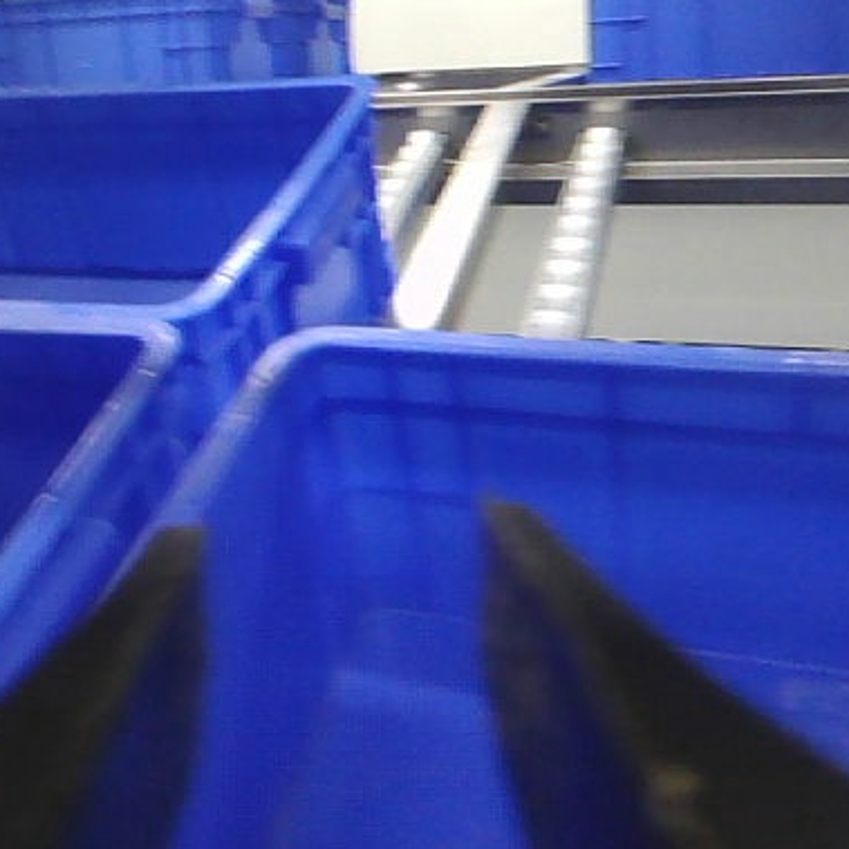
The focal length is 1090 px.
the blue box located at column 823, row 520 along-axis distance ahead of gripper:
273 mm
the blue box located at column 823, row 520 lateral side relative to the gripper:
Right
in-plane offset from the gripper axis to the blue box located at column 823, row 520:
Right 194 mm, then down 164 mm
